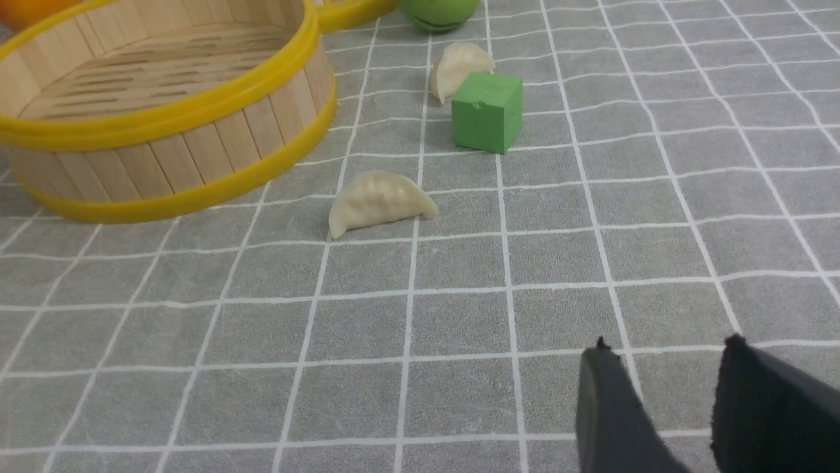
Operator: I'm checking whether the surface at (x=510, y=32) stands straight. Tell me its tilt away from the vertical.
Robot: roughly 90 deg
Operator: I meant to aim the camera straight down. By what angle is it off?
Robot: roughly 48 deg
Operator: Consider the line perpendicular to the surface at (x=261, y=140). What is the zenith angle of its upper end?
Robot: roughly 88 deg
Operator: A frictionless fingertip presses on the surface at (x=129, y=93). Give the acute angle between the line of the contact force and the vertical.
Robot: roughly 1 deg
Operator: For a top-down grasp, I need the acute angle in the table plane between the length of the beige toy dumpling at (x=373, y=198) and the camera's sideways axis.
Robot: roughly 9 deg
